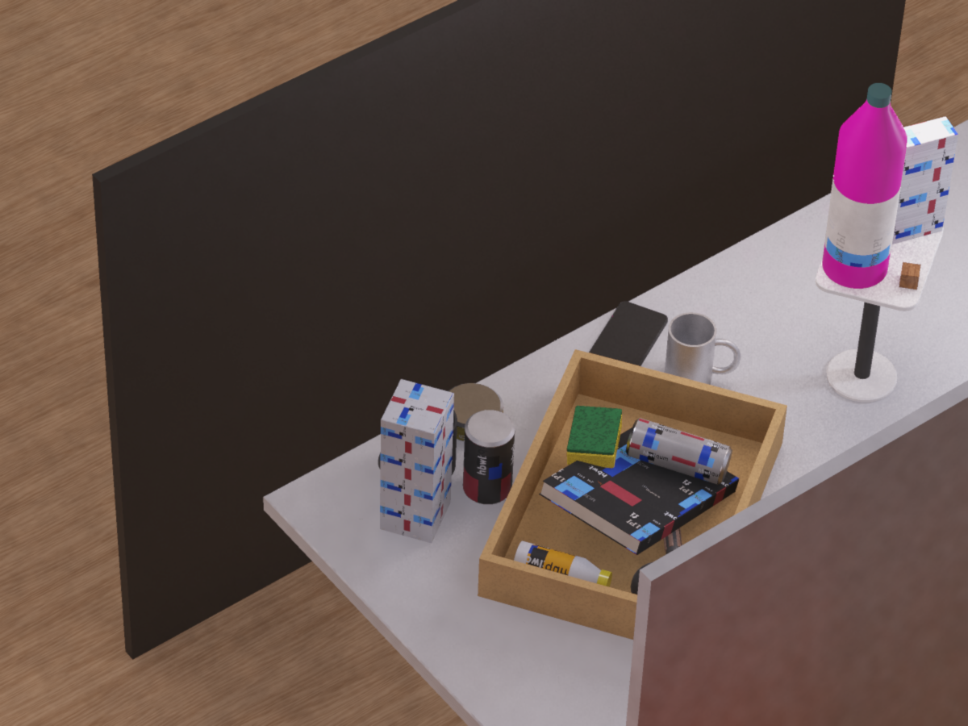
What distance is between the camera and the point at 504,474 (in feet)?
15.646

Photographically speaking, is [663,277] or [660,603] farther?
[663,277]

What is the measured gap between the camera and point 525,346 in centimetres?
564.4

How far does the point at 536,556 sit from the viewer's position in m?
4.683

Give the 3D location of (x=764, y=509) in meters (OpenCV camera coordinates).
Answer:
(0.315, 0.164, 4.052)

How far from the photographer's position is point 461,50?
16.683 feet

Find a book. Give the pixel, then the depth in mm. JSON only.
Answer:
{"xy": [633, 498], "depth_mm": 4723}

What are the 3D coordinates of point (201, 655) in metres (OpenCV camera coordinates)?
(-0.431, 0.445, 5.496)

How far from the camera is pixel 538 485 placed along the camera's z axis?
4.829 m

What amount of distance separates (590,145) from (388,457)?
0.927m

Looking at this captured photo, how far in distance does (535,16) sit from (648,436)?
715 mm

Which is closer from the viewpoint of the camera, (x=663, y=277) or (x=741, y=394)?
(x=741, y=394)

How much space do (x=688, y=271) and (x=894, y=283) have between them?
0.432m

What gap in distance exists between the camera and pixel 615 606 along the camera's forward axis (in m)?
4.616

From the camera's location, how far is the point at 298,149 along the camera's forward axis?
4988mm

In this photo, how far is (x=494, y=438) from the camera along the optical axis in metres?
4.724

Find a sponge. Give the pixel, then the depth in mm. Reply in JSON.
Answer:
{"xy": [594, 436], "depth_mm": 4781}

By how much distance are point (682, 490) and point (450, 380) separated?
0.876 meters

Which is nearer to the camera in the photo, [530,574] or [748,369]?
[530,574]
